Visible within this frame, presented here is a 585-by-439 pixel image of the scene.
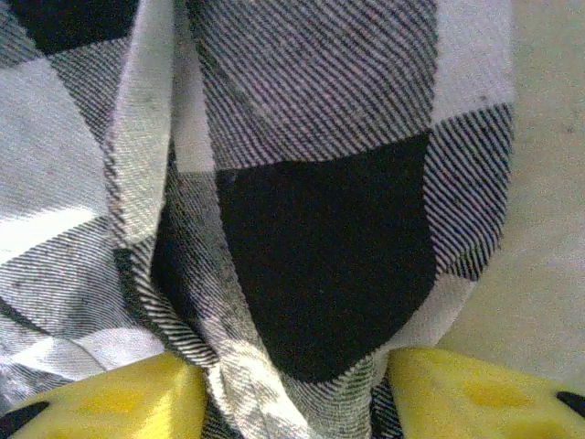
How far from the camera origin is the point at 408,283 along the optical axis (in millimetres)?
69

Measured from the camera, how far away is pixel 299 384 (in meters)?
0.07

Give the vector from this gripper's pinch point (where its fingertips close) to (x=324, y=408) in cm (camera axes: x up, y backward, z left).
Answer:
(-0.4, 1.7, -0.4)

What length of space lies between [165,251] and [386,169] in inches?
1.82

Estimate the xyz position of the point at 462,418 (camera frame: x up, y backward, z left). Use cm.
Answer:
(-3.2, -5.7, -2.7)

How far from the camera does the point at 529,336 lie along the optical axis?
8.0 centimetres

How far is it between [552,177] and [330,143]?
1.73 inches

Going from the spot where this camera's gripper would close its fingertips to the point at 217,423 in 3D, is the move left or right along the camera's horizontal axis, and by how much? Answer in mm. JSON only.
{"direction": "left", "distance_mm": 20}

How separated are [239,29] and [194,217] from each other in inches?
1.46

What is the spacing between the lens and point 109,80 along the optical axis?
7.3cm

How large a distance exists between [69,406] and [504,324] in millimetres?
90

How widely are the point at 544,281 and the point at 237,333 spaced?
66mm

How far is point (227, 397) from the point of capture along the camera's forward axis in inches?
2.96

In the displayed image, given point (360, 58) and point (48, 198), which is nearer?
point (360, 58)

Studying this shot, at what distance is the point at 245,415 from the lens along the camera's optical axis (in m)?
0.08

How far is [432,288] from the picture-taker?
0.230 ft

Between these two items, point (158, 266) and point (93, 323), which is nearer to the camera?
point (158, 266)

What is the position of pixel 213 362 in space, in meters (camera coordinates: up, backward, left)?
(-0.030, -0.074, 0.017)

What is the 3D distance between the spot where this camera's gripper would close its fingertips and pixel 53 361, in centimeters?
8.0

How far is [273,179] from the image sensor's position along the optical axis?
0.07 m

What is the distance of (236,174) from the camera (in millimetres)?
70

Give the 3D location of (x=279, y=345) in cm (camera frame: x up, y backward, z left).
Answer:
(-2.6, -7.5, 0.3)

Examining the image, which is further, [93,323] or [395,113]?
[93,323]
